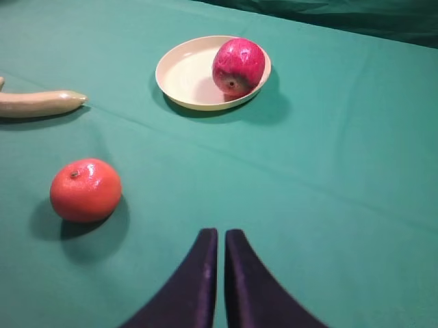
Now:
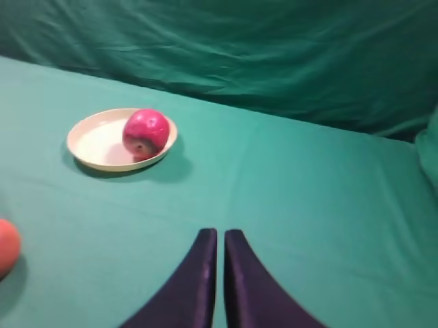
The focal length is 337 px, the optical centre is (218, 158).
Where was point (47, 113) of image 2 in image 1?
[133, 43]
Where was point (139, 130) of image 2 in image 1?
[231, 64]
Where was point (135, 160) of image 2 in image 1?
[226, 98]
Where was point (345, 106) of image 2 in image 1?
out of view
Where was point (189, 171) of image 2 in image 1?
[286, 111]
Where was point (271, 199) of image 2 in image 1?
[385, 149]
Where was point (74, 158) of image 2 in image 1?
[163, 95]
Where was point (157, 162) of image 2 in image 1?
[249, 100]
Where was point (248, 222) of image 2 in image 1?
[357, 176]
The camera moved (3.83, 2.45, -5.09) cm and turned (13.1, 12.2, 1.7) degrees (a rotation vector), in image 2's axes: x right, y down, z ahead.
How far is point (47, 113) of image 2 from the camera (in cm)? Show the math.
In image 1: (133, 43)
Lens distortion: small
Corrected for the turn = (133, 43) rotated by (-13.1, -12.2, -1.7) degrees = (55, 122)
Disparity in y = 122 − 113 = 9 px, too small to triangulate
Estimated depth ≈ 68.0 cm
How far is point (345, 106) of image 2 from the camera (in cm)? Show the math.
In image 1: out of view, so can't triangulate
Estimated depth ≈ 70.1 cm
